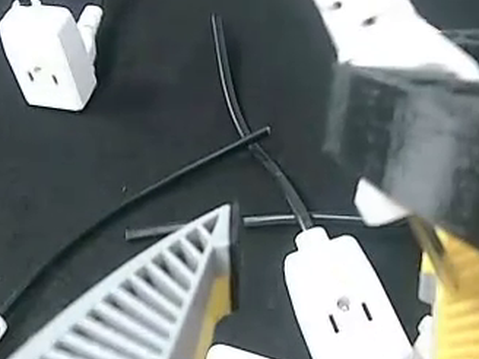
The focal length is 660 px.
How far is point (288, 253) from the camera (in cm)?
26.7
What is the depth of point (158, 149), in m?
0.30
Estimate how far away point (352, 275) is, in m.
0.24
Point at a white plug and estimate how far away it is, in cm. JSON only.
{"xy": [349, 324], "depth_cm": 22.9}
